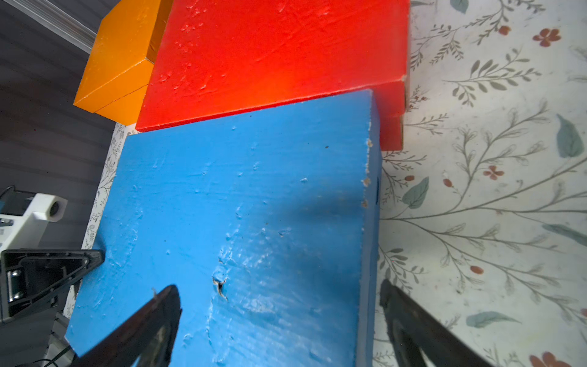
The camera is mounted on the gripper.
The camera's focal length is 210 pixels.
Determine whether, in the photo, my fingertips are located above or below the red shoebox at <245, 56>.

below

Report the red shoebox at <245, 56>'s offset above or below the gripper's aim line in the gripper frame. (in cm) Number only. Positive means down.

-9.9

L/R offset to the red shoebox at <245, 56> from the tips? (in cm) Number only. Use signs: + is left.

4.1

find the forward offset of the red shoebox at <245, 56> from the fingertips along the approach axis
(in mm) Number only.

173

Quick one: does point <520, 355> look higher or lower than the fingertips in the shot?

lower

